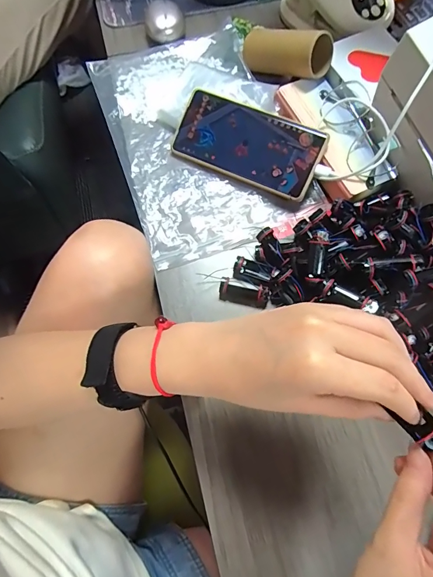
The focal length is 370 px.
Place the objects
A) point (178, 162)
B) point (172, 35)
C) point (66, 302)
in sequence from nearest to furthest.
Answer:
point (66, 302) → point (178, 162) → point (172, 35)

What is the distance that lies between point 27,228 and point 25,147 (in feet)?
0.736

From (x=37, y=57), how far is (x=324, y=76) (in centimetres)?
82.1

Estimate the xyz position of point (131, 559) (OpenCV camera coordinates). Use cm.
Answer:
(-9.3, 29.4, 39.3)

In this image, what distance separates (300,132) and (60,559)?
46.8 centimetres

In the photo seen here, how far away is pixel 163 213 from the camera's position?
0.402m

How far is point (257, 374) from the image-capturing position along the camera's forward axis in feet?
0.676

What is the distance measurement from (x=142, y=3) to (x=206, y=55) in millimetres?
147

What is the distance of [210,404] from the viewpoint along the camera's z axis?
0.328 metres

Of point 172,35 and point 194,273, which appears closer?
point 194,273

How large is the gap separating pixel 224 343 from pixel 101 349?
0.315ft

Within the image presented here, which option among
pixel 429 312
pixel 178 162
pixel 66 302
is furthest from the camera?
pixel 178 162

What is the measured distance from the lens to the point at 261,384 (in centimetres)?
20.4

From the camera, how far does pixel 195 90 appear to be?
424mm

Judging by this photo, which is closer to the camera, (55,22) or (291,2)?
(291,2)

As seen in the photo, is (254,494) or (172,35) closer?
(254,494)

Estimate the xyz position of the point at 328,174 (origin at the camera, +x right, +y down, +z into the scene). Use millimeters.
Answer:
(116, -117, 379)

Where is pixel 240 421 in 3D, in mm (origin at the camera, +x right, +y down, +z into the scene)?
(22, 119, 325)

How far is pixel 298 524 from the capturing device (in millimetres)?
294

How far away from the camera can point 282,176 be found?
0.392m

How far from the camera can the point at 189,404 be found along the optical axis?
332mm

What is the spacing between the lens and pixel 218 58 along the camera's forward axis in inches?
18.83

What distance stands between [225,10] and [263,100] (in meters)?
0.196
